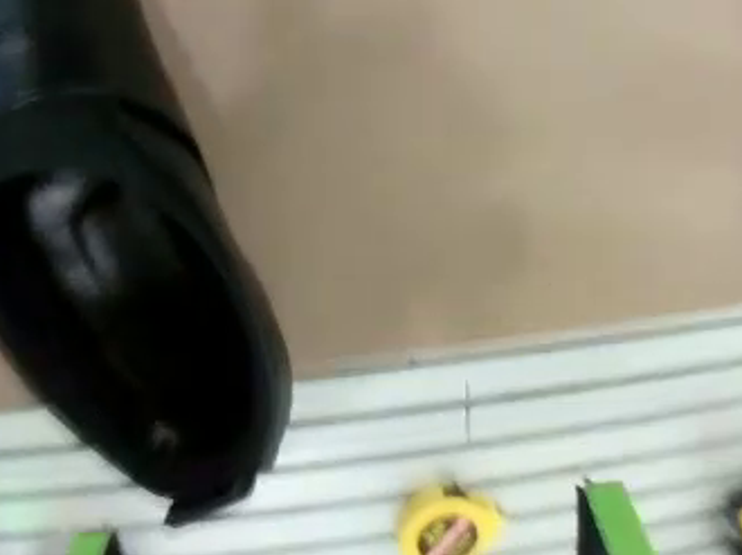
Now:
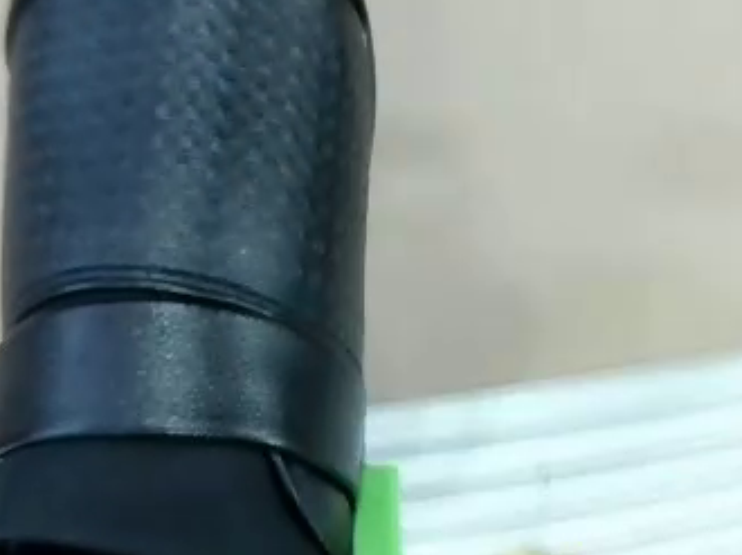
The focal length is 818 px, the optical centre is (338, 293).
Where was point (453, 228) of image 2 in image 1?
[367, 173]
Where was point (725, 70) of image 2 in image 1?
[700, 3]
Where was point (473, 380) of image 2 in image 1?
[384, 340]
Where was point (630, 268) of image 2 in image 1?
[570, 222]
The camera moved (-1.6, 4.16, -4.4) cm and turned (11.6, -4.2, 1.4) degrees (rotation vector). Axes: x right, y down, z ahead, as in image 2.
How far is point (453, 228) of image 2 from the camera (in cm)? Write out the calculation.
Same point in image 1: (367, 173)
Lens distortion: small
Without the rotation = (367, 173) rotated by (-11.6, 4.2, -1.4) degrees = (426, 338)
Shift in y = 338 - 228 = 110 px
Pixels from centre = 338 - 293 = 45 px
Depth = (focal length * move down - pixels from centre * move ahead) / shift = (818 * 4.16 - 45 * (-4.4)) / 110 = (3402.88 - (-198)) / 110 = 3600.88 / 110 = 32.7 cm
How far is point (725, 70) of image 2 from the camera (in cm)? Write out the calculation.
Same point in image 1: (700, 3)
Lens distortion: too large to triangulate
Depth: about 32.5 cm
